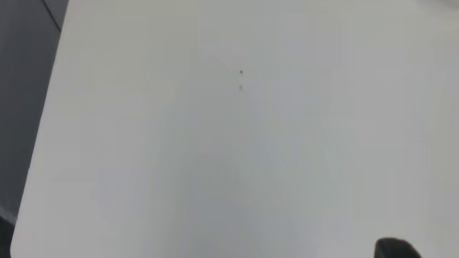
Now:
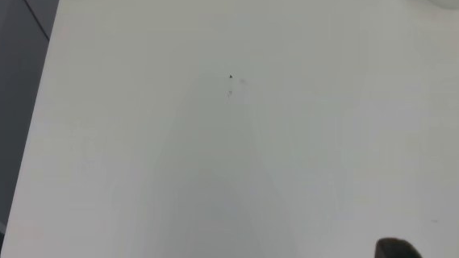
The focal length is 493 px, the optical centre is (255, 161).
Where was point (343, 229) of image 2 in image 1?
[349, 228]
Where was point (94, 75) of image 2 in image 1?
[104, 69]
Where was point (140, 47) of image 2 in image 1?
[150, 43]
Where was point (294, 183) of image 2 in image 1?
[301, 181]
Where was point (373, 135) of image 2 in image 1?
[382, 134]
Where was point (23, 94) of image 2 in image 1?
[33, 87]
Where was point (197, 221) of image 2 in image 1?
[203, 217]
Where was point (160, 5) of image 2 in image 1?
[171, 0]
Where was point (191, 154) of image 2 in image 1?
[199, 150]
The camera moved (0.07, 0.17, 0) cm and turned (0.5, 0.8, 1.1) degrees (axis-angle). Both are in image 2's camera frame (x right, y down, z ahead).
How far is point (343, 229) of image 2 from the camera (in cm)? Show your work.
In image 1: (349, 228)
Lens distortion: small
Corrected for the turn = (349, 228) rotated by (-0.5, -0.8, -1.1) degrees = (343, 230)
Disparity in y = 230 - 229 = 1 px, too small to triangulate
Depth by eye ≈ 48.1 cm
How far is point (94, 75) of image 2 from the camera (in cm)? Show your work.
In image 1: (104, 69)
Lens distortion: small
Corrected for the turn = (104, 69) rotated by (-0.5, -0.8, -1.1) degrees = (95, 76)
Disparity in x = 95 - 94 = 1 px, too small to triangulate
Depth by eye ≈ 56.6 cm
